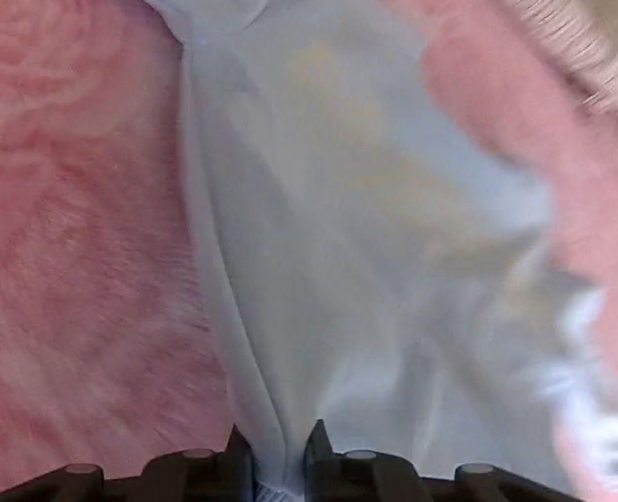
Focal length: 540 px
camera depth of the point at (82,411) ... 6in.
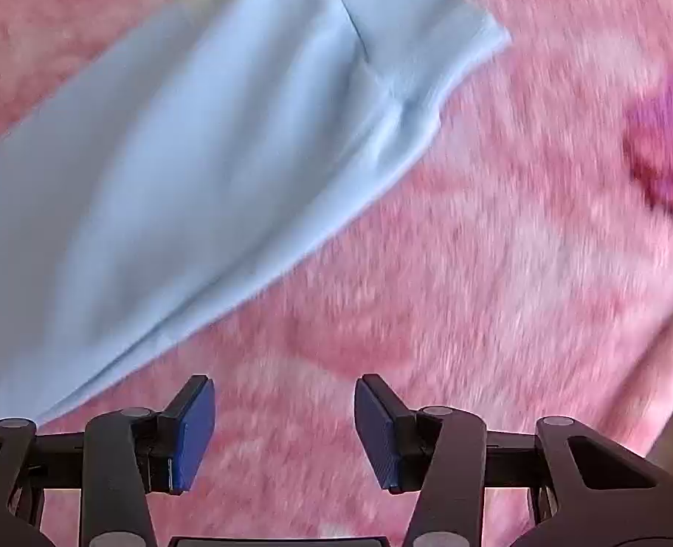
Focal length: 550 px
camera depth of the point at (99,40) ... 10in.
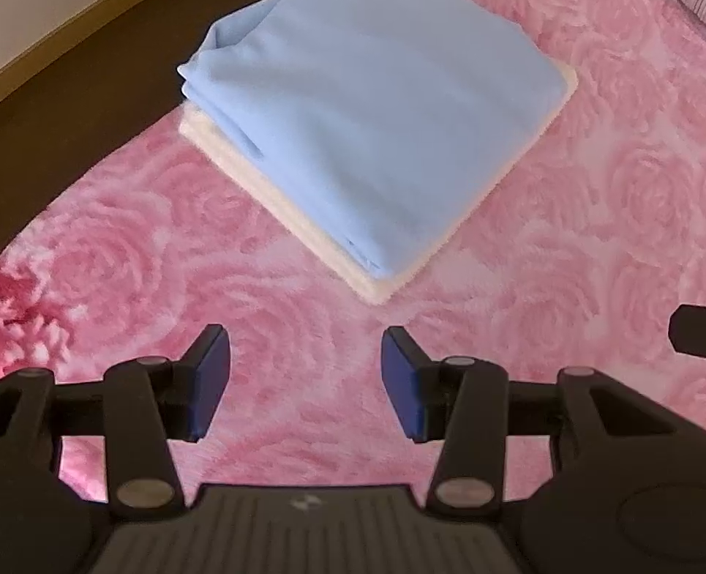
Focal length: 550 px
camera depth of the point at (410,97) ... 16in.
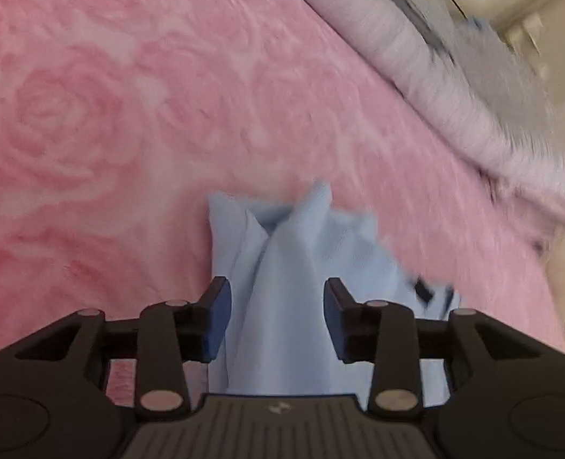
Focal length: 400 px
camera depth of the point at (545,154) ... 32in.
